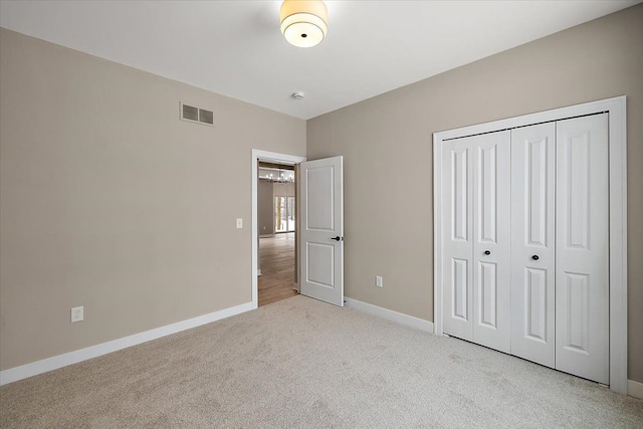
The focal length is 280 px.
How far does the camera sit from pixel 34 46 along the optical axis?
2.32 metres

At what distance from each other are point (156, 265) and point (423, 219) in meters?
2.90

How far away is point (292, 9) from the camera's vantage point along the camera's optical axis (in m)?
1.76

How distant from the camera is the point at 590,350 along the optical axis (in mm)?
2172

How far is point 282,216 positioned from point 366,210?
414 inches

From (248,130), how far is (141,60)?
1.35 meters

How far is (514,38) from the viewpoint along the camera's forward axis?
2.36 meters

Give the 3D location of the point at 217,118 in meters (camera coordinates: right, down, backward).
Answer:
(-1.26, -1.17, -3.46)

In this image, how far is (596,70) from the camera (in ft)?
7.04

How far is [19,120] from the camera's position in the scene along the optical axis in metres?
2.26

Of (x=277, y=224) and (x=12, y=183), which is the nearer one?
(x=12, y=183)

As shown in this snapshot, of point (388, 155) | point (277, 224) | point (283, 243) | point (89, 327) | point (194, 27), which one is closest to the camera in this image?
point (194, 27)

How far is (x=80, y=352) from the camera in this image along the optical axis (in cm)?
252

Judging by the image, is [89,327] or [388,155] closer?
[89,327]

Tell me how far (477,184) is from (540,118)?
0.70 metres

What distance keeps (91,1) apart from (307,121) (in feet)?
9.48

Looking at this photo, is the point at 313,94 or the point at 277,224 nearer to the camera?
the point at 313,94

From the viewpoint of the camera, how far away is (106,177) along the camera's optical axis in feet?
8.81

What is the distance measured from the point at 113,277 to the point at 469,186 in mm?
3547

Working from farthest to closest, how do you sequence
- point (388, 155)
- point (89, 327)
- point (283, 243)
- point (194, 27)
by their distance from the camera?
point (283, 243) > point (388, 155) > point (89, 327) > point (194, 27)

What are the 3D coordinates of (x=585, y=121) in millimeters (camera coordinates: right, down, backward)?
(2008, -711, -2170)

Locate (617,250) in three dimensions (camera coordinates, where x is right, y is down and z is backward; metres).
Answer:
(2.13, 0.26, -2.05)

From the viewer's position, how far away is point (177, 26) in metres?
2.18
